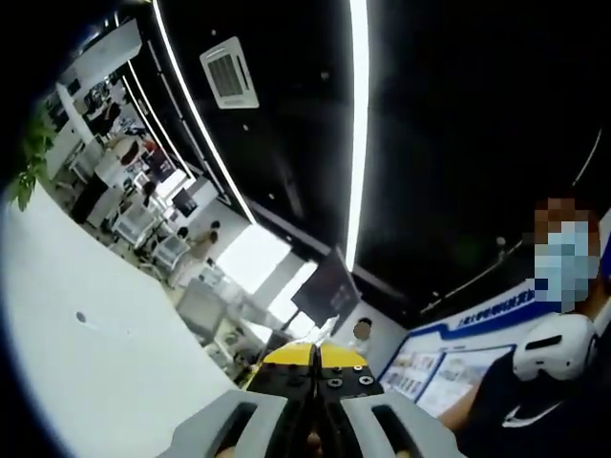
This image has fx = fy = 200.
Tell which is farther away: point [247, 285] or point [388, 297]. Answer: point [247, 285]
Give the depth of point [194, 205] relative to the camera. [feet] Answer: 10.6 ft
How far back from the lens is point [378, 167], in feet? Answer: 6.3 ft
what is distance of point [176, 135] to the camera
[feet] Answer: 14.5 ft
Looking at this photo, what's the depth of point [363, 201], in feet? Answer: 7.6 ft
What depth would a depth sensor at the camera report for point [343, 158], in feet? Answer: 6.9 ft
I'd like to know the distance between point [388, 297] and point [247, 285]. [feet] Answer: 11.2 ft
